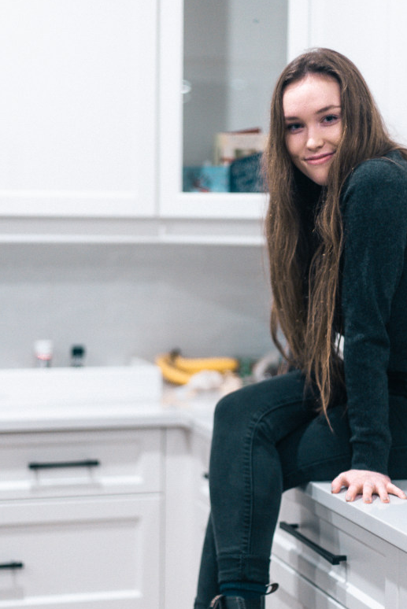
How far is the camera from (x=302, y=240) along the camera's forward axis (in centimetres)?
165

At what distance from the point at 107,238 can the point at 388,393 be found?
950mm

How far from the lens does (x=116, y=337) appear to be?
2.57 m

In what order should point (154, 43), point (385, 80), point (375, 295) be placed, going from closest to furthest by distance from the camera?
point (375, 295) → point (385, 80) → point (154, 43)

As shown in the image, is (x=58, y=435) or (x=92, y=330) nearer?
(x=58, y=435)

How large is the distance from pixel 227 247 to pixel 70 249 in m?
0.43

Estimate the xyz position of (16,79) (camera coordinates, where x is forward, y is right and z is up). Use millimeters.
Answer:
(2156, -427, 512)

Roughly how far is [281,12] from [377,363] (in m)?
1.14

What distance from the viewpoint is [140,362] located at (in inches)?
96.6

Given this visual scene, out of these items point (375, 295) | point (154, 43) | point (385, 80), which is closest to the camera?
point (375, 295)

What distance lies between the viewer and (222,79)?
2267 millimetres

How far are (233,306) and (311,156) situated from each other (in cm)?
109

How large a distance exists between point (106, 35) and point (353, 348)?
1.13m

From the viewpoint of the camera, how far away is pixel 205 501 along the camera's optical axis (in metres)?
2.00

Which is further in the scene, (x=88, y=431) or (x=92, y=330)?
(x=92, y=330)

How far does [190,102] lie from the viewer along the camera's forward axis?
7.37 ft

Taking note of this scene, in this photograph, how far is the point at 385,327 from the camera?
1.43 metres

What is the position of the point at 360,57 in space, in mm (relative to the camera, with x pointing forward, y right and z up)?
(1879, 318, 500)

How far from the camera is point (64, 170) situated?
2185mm

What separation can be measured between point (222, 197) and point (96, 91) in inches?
15.1

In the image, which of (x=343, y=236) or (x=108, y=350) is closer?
(x=343, y=236)

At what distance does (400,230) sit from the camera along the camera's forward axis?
4.59ft

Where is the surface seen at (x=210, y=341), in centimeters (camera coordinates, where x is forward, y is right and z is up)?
(263, 2, -10)
